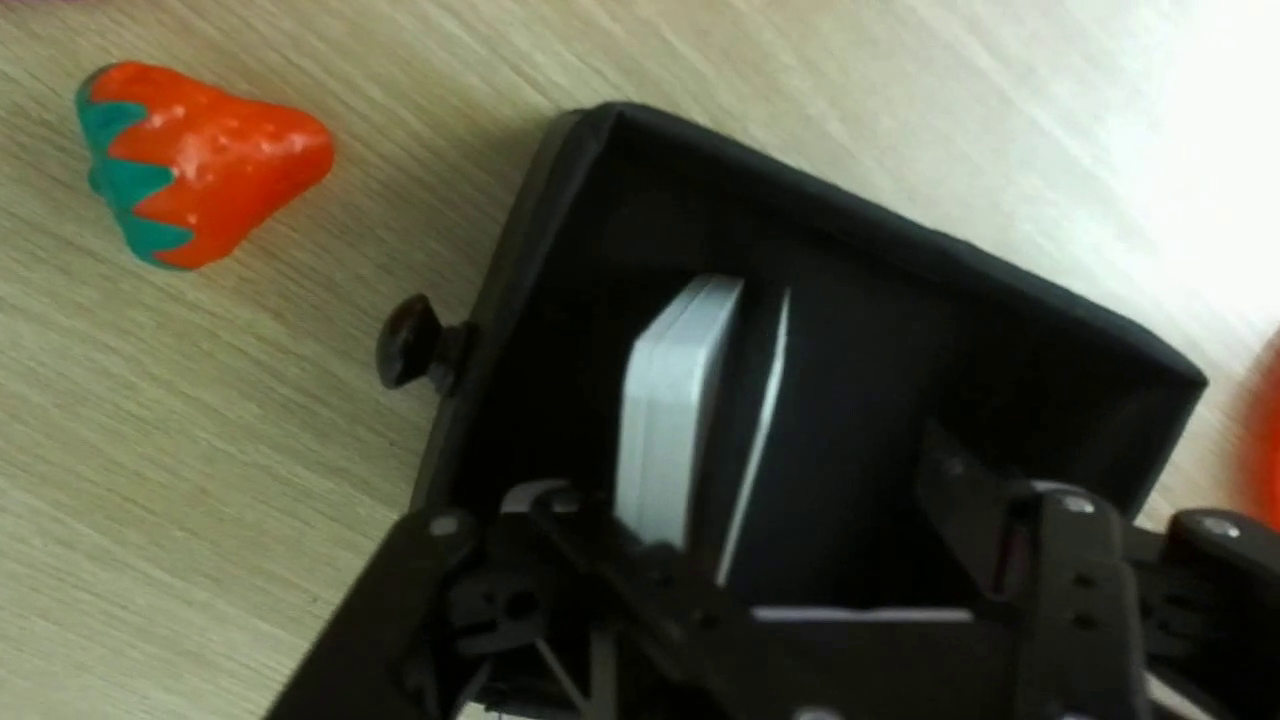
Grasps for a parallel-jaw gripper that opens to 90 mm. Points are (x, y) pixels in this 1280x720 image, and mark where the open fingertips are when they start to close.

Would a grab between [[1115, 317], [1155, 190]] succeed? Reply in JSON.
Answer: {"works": false, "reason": "finger_hits_object"}

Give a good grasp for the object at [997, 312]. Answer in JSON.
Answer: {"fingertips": [[829, 290], [858, 149]]}

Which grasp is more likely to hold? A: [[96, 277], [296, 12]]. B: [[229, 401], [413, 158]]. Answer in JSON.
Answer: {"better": "A", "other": "misses"}

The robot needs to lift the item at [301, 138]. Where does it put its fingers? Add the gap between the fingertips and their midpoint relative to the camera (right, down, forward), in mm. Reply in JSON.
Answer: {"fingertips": [[174, 15], [251, 296]], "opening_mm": 65, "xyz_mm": [-102, -48, 176]}

